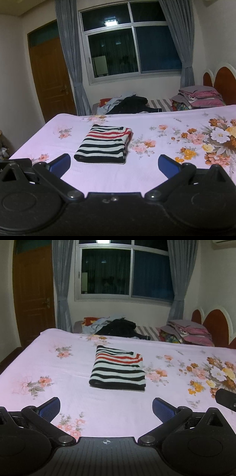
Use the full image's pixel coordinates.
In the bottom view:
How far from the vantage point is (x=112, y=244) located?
1667mm

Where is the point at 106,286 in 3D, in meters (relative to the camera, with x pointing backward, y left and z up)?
(-2.036, 0.172, 1.159)

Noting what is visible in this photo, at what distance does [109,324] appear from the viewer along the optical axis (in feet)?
5.451

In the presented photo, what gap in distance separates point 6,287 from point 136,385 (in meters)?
2.689

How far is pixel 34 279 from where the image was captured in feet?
5.706

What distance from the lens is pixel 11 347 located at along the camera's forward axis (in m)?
2.142

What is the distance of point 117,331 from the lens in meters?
1.589

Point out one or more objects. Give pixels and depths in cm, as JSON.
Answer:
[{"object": "pink floral bed sheet", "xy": [41, 366], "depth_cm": 60.5}]

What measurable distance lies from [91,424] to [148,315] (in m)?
2.134

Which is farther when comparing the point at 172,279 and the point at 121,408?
the point at 172,279

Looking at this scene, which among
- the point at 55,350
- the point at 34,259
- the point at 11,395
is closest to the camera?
the point at 11,395

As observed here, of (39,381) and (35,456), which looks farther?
(39,381)

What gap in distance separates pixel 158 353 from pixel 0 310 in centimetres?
250.5

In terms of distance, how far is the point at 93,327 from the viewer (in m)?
1.627

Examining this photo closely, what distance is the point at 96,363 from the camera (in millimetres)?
621

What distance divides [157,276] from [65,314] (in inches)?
63.96

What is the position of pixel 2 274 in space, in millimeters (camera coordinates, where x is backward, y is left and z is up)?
(-1442, 1913, 1481)

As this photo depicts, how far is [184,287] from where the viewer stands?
193.2 centimetres
